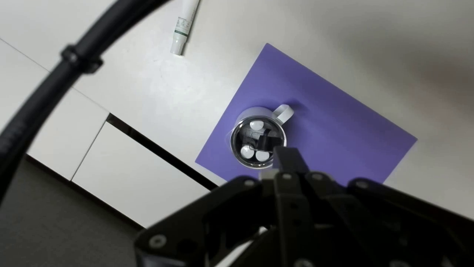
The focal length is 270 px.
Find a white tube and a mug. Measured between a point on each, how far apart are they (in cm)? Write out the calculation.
White tube: at (178, 38), depth: about 45.4 cm
Mug: at (257, 134), depth: about 41.8 cm
Offset in the image plane: about 20.6 cm
Depth offset = 45.4 - 41.8 = 3.6 cm
Straight-line distance = sqrt(offset in the image plane^2 + depth offset^2) = sqrt(20.6^2 + 3.6^2) = 20.9 cm
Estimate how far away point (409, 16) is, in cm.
44.3
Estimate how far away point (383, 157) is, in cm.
50.3
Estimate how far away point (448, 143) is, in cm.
49.1
